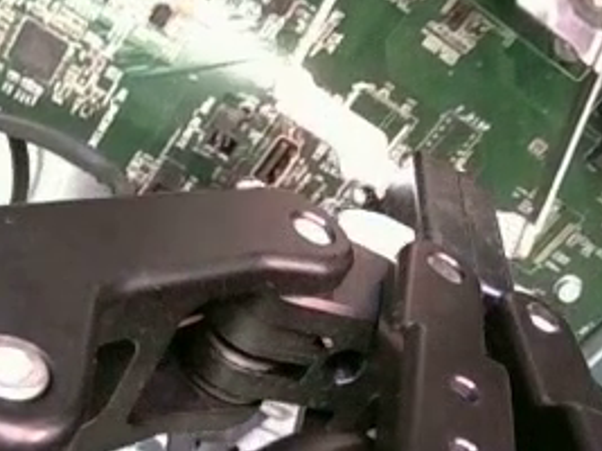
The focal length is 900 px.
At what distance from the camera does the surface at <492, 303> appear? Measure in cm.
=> roughly 12.8 centimetres
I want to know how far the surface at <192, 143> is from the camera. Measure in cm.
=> roughly 22.4 centimetres
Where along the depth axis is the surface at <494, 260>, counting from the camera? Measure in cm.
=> roughly 14.0 centimetres
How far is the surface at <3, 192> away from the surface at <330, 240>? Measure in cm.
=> roughly 15.6 centimetres
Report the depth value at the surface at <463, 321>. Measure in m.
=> roughly 0.107 metres
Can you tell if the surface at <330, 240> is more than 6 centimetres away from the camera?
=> yep
